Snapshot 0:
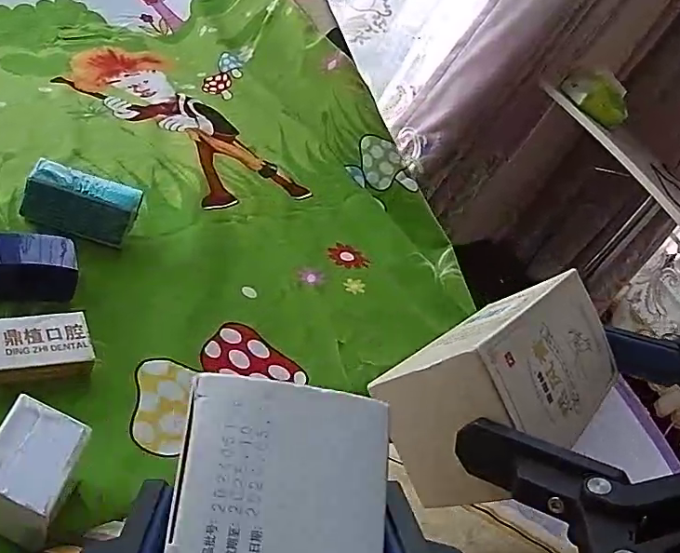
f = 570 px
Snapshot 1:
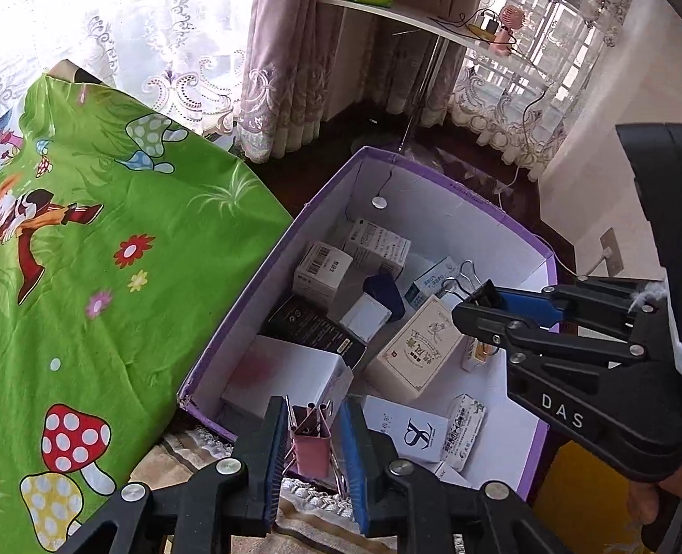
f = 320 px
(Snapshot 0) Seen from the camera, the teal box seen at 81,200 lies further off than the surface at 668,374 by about nine centimetres.
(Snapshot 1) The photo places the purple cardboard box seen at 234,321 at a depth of twenty centimetres.
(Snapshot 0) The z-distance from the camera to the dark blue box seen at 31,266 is twenty-six centimetres.
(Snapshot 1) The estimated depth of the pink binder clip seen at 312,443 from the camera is eleven centimetres.
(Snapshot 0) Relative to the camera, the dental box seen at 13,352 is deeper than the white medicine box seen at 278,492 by fourteen centimetres.
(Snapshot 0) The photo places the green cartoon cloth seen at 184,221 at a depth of thirty-eight centimetres.
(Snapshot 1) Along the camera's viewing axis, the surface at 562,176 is one hundred twenty-three centimetres out.
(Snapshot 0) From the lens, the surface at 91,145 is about thirty-nine centimetres away.
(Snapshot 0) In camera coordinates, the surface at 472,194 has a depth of one hundred forty-two centimetres.
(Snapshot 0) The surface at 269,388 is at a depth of eleven centimetres.
